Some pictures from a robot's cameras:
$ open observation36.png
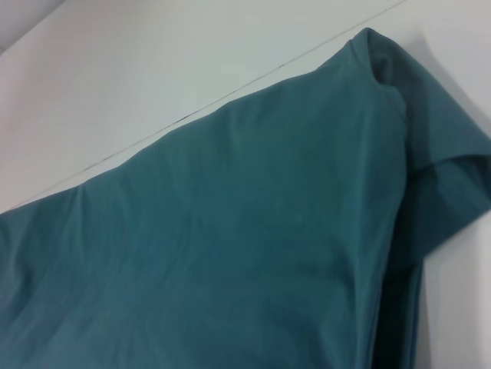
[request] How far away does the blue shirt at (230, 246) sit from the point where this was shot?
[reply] 30.9cm
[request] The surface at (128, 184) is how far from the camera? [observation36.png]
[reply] 40.7cm
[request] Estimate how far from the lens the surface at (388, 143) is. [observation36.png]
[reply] 26.5cm
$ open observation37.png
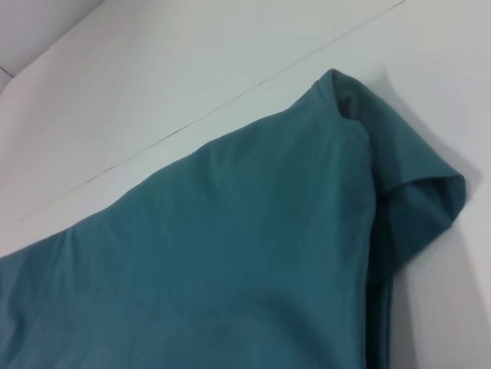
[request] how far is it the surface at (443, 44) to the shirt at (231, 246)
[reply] 20.7cm
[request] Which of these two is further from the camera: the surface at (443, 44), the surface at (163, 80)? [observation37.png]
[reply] the surface at (163, 80)
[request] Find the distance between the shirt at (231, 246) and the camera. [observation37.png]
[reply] 33.3cm
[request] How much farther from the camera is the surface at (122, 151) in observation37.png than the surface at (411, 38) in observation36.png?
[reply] 23.1cm
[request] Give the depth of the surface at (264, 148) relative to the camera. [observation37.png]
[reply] 35.6cm
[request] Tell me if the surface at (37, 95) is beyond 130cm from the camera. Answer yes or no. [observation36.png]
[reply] no
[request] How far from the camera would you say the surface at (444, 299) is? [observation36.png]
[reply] 22.8cm
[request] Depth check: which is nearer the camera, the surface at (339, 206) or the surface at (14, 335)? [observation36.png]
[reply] the surface at (339, 206)
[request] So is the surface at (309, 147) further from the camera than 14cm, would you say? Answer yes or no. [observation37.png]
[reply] yes
